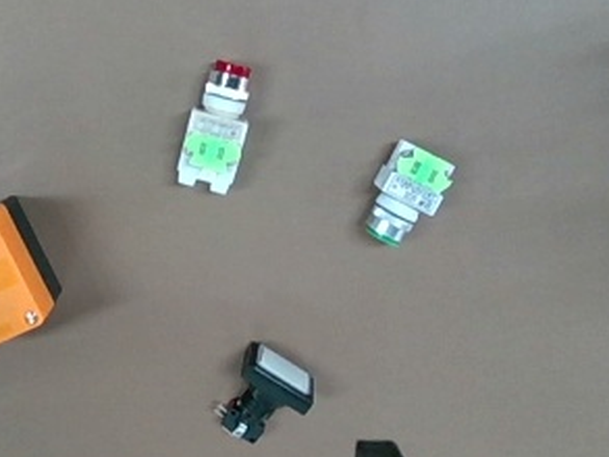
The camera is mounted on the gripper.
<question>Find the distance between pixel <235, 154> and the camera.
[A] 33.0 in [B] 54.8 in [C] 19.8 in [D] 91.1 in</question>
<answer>C</answer>
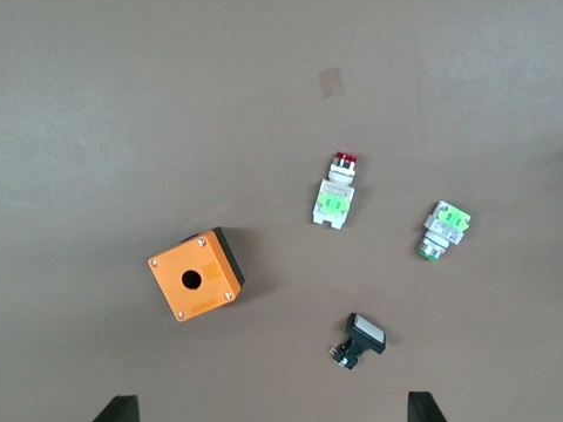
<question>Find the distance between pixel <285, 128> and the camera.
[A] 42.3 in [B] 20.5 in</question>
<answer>B</answer>
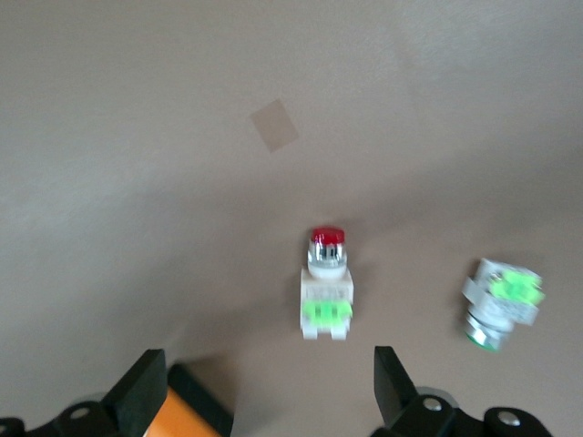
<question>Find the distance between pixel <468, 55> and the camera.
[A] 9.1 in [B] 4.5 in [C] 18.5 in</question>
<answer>A</answer>
